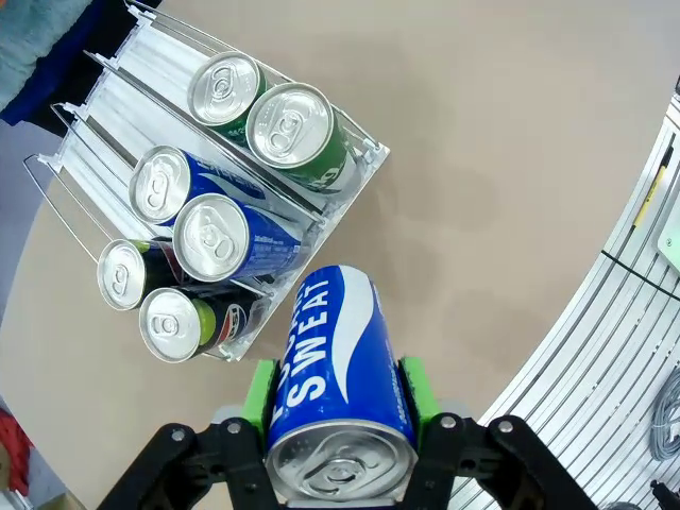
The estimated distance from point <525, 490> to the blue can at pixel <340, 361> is 71 mm.
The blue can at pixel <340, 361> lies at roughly 123 mm from the camera.
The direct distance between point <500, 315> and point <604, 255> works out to 239 mm.
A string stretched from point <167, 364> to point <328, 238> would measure 229 mm.
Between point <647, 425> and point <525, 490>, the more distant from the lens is point <647, 425>.
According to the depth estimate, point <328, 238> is 350 mm from the camera.
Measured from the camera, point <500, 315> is 324 mm away.
